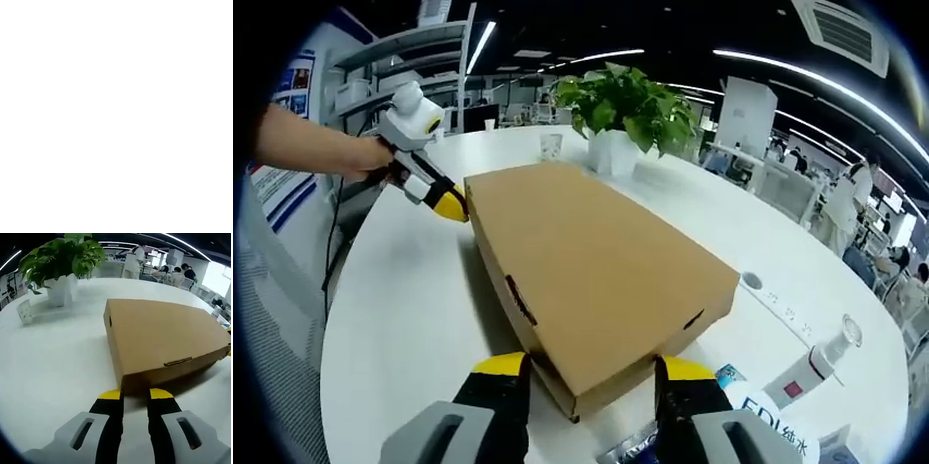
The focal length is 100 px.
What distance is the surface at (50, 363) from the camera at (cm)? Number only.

18.7

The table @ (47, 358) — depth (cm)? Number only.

19.5

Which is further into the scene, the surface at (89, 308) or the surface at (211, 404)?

surface at (89, 308)

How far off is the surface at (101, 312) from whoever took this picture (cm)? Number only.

31.4

